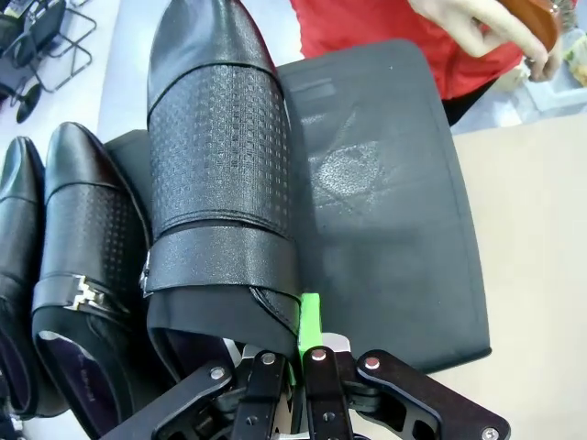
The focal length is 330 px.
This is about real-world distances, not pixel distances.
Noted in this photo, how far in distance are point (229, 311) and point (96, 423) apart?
19.8 cm

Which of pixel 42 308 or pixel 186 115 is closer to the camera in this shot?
pixel 186 115

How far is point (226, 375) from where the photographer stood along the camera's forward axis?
9.4 centimetres

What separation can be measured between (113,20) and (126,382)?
2.735 m

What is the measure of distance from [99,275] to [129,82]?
1975mm

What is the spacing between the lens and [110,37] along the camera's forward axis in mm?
1886

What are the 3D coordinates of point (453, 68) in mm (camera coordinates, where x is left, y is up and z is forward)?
(-214, 213, 380)

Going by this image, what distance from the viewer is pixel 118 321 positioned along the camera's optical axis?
191mm

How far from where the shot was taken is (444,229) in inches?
8.61

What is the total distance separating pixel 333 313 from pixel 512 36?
0.838ft

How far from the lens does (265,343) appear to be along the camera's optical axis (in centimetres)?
11.0

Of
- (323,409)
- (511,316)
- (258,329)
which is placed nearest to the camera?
(323,409)

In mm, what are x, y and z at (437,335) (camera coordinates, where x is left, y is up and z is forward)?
(-105, -82, 222)

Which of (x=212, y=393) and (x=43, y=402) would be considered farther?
(x=43, y=402)

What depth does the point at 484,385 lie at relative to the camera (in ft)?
0.851

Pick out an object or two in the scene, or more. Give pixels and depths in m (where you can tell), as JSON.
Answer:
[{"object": "small brown brush", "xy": [535, 17]}, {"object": "glossy black shoe", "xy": [220, 165], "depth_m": 0.127}]

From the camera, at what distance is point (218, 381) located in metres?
0.091

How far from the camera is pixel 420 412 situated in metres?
0.076
